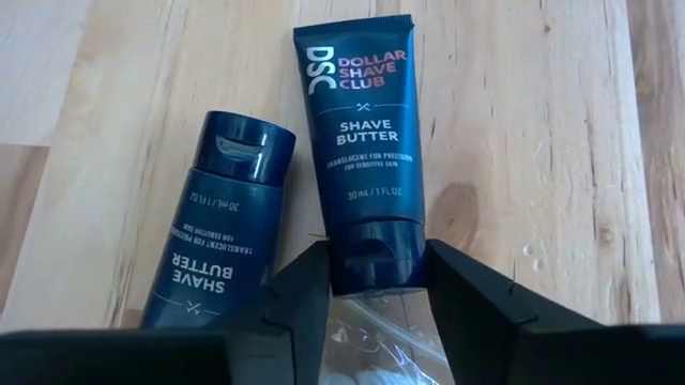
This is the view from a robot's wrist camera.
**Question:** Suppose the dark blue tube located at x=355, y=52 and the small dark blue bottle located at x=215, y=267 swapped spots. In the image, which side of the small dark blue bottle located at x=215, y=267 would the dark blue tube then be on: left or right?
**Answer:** left

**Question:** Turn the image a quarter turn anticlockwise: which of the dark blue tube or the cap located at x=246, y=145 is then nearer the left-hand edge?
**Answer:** the dark blue tube

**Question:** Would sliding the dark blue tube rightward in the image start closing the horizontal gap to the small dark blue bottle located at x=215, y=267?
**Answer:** no

